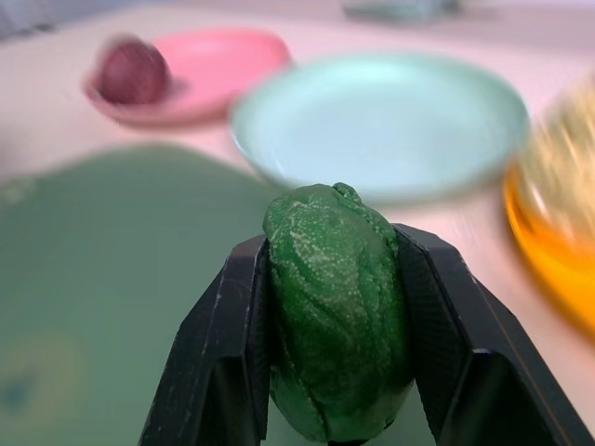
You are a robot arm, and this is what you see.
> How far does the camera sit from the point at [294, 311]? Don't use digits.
seven centimetres
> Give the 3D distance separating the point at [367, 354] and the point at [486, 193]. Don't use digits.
seventeen centimetres
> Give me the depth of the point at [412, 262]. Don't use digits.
seven centimetres
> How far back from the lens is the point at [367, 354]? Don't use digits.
seven centimetres
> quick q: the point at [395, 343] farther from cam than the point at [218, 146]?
nope
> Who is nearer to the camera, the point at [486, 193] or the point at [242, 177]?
the point at [486, 193]
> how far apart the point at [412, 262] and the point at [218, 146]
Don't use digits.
twenty-two centimetres
